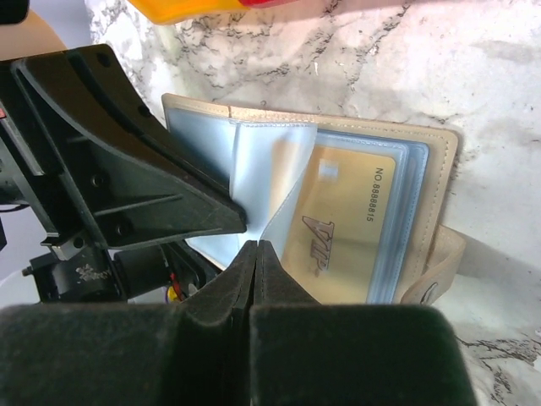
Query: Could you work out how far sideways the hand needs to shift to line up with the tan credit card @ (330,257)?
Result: About 4.0 cm to the right.
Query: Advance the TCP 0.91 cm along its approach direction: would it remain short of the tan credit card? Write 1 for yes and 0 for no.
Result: 1
